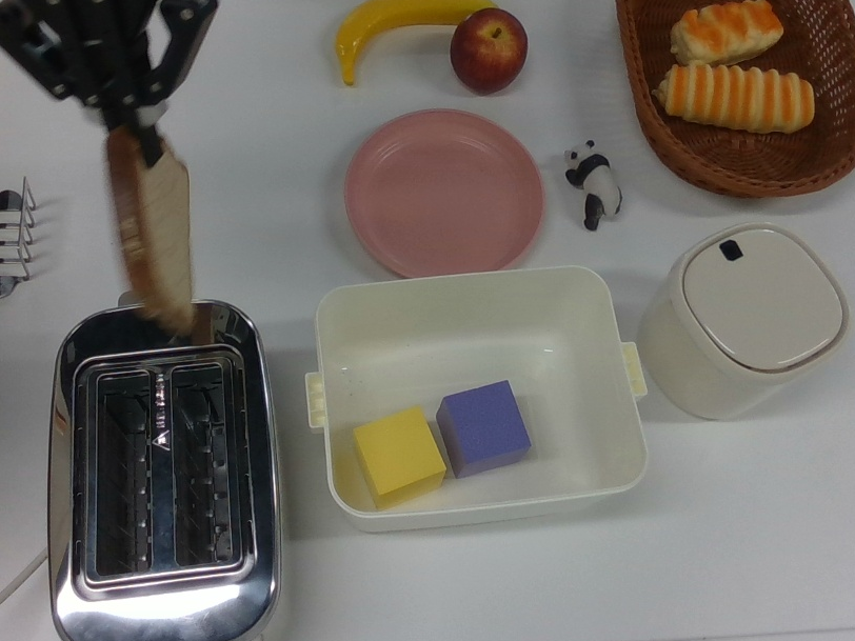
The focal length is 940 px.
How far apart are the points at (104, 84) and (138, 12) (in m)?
0.059
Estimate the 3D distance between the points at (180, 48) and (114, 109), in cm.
6.6
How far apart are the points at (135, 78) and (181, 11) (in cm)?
5.1
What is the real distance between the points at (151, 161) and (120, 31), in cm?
8.2
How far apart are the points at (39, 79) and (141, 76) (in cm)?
5.5
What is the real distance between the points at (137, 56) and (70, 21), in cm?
3.8
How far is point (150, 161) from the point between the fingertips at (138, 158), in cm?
1.2
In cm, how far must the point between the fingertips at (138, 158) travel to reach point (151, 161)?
1.3
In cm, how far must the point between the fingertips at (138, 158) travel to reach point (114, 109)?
3.3
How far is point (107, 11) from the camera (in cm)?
47.9
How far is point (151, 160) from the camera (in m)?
0.543
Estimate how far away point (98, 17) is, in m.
0.482
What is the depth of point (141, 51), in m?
0.511
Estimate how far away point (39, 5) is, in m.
0.495
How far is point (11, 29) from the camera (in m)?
0.505
